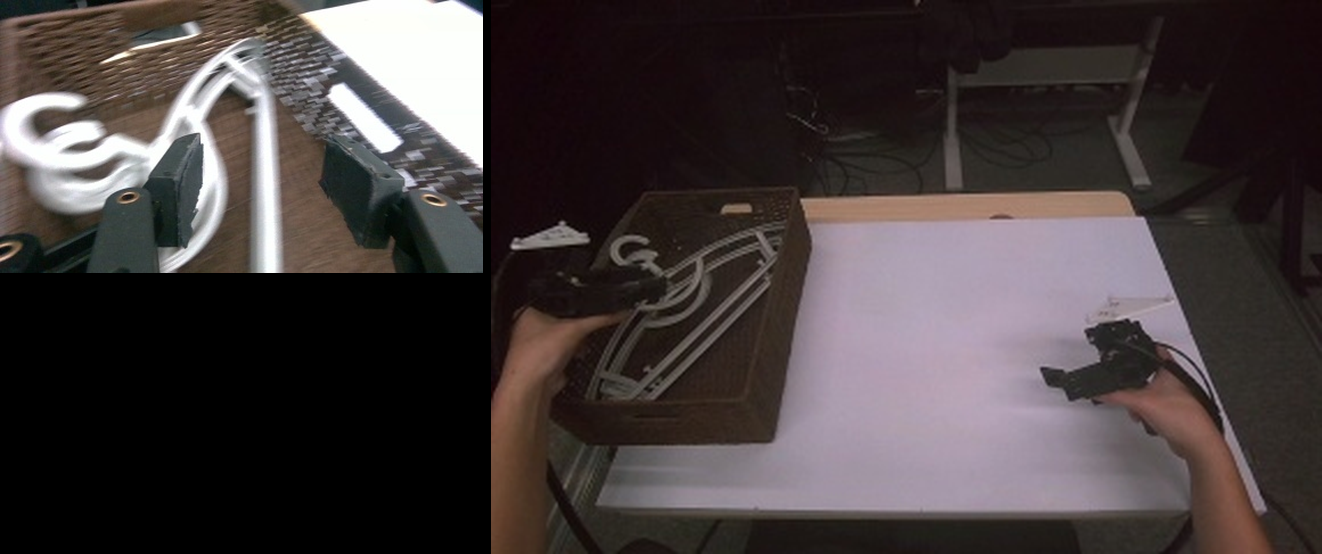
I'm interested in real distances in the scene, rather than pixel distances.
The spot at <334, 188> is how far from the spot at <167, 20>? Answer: 24.8cm
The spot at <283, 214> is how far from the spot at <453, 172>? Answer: 14.0cm
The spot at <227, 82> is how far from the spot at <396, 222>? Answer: 25.8cm
